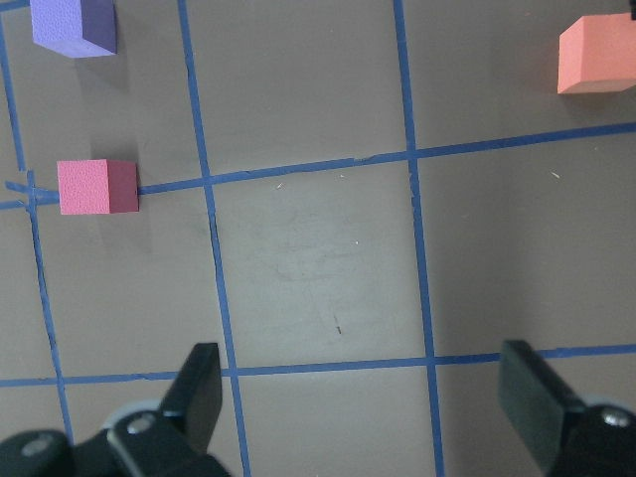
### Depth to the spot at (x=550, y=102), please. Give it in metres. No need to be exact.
0.48 m

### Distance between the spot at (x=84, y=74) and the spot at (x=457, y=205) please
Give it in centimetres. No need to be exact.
46 cm

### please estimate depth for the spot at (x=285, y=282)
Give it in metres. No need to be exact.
0.55 m

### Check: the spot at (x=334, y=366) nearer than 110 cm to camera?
yes

